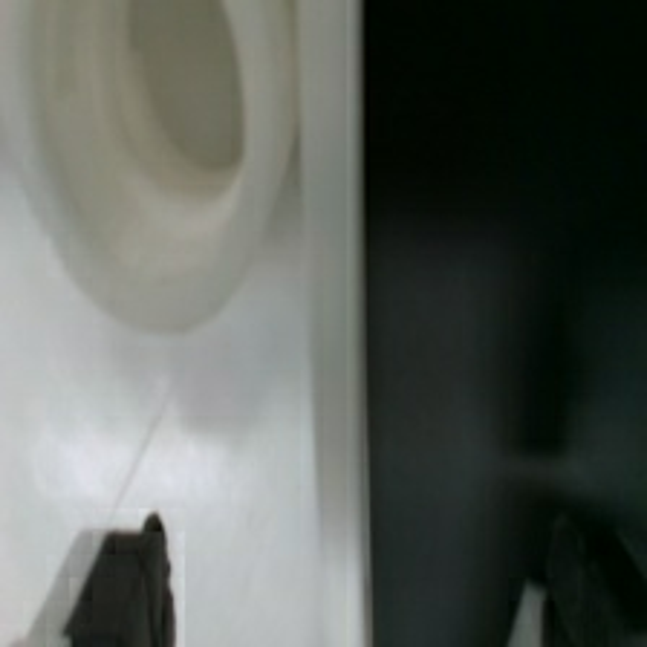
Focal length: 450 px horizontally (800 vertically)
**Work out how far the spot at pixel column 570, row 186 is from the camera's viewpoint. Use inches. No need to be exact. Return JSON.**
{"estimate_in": 3}

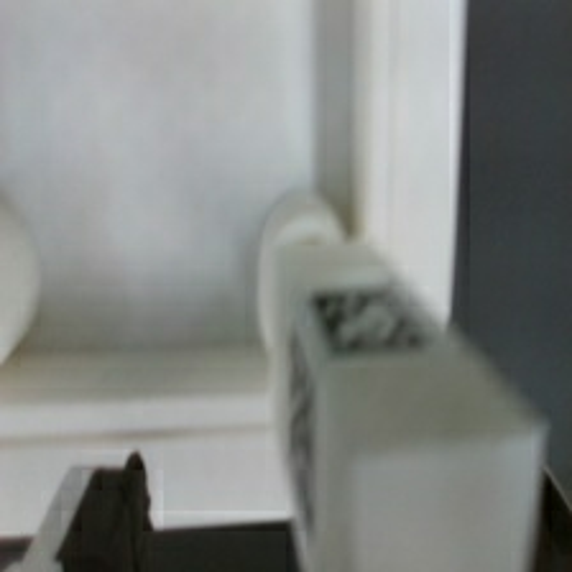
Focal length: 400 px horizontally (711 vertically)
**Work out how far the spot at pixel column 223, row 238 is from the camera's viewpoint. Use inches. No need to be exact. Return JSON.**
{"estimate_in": 6}

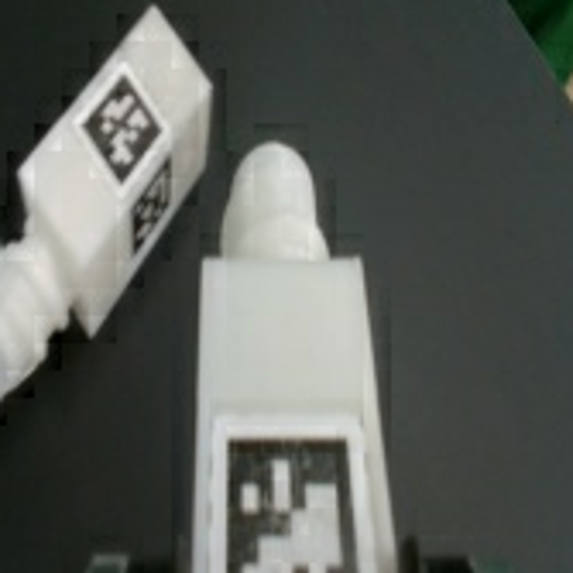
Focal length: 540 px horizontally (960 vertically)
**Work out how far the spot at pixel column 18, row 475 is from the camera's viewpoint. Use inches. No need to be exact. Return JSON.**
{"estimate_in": 7}

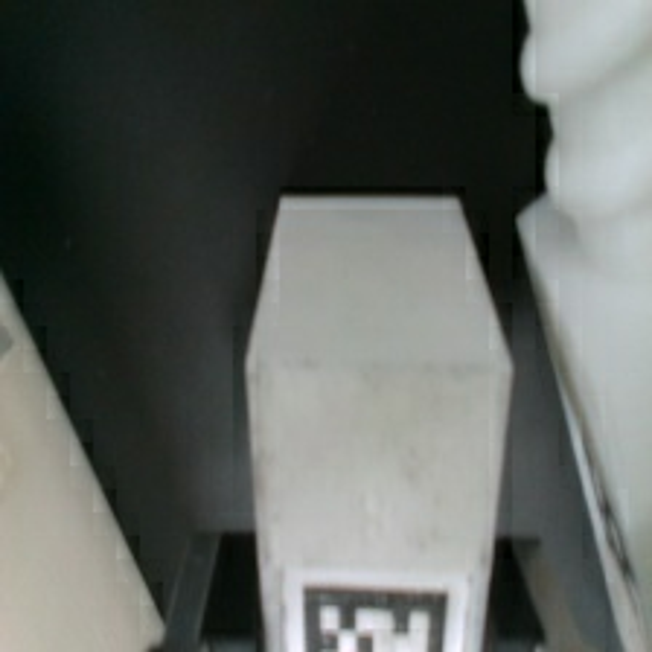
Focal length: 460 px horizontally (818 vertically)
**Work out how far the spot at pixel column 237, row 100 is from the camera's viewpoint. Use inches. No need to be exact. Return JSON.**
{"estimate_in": 3}

